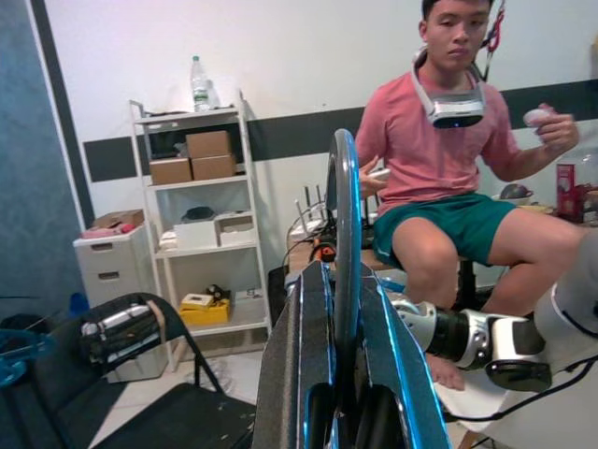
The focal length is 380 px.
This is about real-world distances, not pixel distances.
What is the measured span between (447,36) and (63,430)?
1287 millimetres

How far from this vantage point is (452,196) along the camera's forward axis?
1.14 m

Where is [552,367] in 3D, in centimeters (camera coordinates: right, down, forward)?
(25.0, 14.4, 36.9)

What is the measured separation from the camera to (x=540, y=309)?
0.36 m

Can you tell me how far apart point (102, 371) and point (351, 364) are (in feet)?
3.56

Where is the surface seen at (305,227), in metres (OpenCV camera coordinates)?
(0.018, 0.021, 1.445)

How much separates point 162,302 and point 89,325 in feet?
0.68

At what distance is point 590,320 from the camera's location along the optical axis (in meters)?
0.31

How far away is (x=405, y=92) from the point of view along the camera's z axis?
1.10m

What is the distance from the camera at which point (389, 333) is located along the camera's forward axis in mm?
74

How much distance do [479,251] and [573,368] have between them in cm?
73.5

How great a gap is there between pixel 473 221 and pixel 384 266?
0.925 feet

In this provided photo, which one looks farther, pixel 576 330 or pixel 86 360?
pixel 86 360

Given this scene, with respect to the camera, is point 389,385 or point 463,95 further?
point 463,95

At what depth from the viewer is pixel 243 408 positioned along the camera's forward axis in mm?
1072

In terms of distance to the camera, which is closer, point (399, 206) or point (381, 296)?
point (381, 296)

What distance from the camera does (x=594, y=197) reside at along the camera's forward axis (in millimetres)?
1286

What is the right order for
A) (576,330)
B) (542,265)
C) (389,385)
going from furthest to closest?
1. (542,265)
2. (576,330)
3. (389,385)

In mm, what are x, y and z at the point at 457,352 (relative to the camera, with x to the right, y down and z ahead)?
(178, 147, 424)

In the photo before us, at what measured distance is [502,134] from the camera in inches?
44.55

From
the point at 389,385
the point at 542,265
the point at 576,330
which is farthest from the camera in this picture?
the point at 542,265

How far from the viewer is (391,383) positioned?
6.4 cm

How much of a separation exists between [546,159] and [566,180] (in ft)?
1.35
